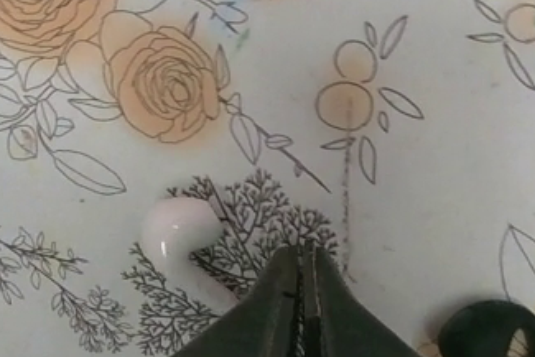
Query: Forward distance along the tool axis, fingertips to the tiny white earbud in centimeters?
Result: 0.6 cm along the approach axis.
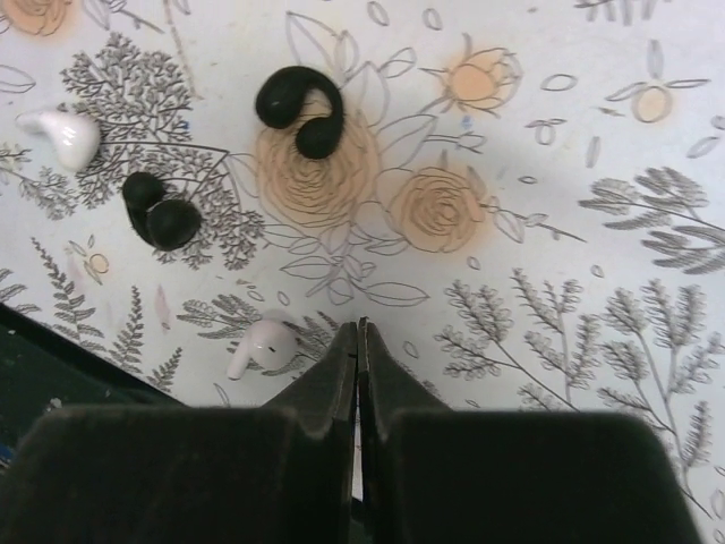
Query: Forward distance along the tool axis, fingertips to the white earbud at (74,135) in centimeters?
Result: 4.3 cm along the approach axis.
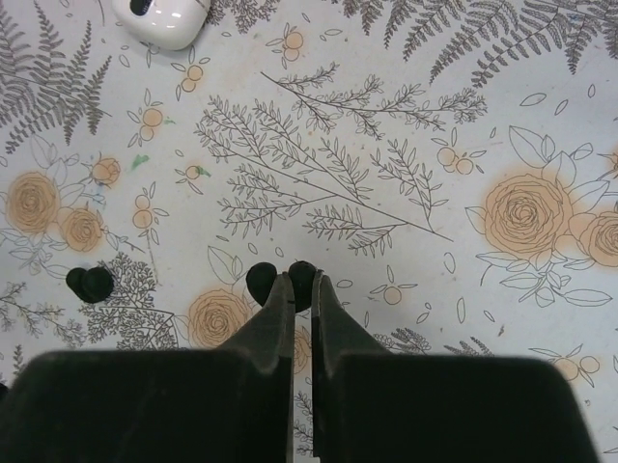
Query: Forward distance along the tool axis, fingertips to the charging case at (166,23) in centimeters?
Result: 13.6 cm along the approach axis.
